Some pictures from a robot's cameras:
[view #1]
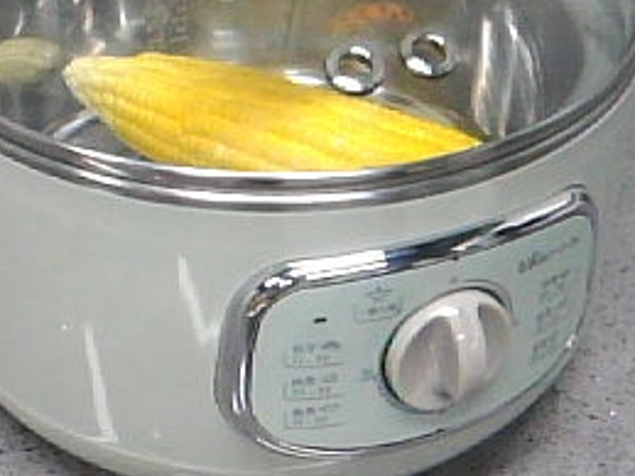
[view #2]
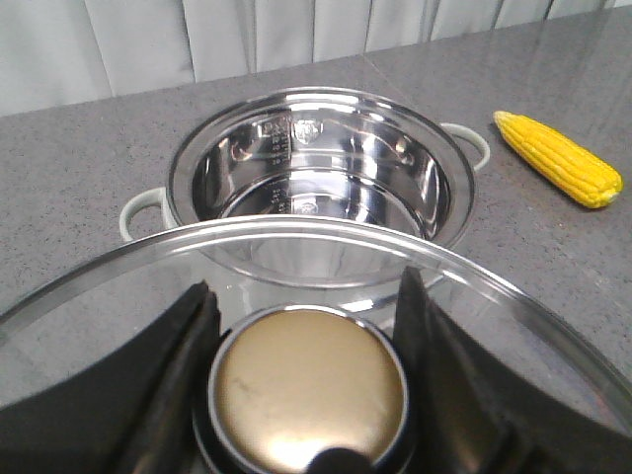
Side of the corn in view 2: right.
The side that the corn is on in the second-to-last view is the left.
